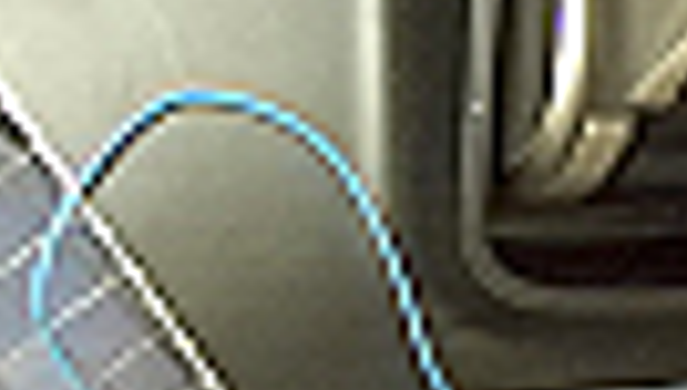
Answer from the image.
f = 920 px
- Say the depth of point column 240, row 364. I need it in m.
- 0.373 m
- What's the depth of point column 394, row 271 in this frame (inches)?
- 14.9 in
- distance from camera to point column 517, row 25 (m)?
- 0.332 m
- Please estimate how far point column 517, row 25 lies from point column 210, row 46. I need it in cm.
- 11.9 cm
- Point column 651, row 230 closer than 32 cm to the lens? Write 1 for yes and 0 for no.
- 0
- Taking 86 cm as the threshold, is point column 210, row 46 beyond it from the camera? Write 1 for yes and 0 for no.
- 0
